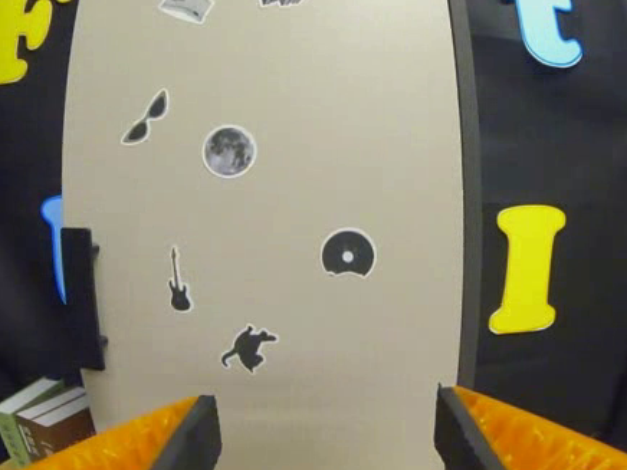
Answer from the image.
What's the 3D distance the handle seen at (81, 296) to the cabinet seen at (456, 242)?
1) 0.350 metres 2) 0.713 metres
1
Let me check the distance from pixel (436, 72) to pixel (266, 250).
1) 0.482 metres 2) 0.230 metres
2
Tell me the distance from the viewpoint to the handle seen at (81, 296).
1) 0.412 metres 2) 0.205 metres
1
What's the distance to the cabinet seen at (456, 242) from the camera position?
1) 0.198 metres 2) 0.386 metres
2
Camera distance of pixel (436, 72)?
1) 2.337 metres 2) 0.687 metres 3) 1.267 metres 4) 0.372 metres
4
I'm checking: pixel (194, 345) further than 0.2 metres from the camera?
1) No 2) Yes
2
